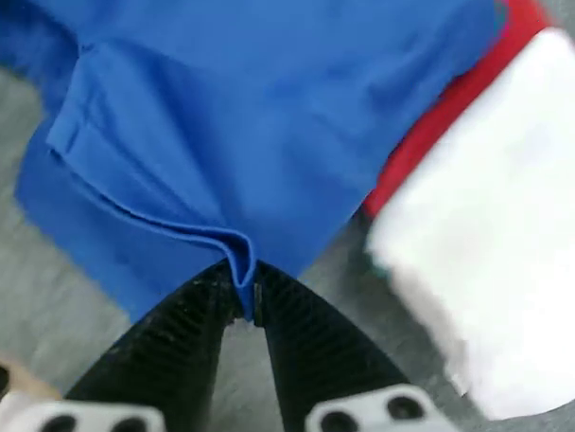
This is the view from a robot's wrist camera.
[request] What distance is the surface at <493, 388> from the camera at?
[reply] 220 millimetres
[request] Depth estimate for the surface at <403, 262>, please.
[reply] 178 millimetres
[request] Give the depth of the surface at <44, 430> relative to the camera.
[reply] 70 millimetres
[request] What distance is there between the surface at <469, 193> and the surface at <4, 122>?
[reply] 205 millimetres
[request] Say the depth of the surface at <71, 200>.
[reply] 179 millimetres
[request] Depth to the surface at <4, 122>, please.
[reply] 183 millimetres
[request] distance from camera to the surface at <17, 232>?
[reply] 193 millimetres
[request] How far off is the surface at <71, 200> from the surface at <403, 262>?
[reply] 141 millimetres
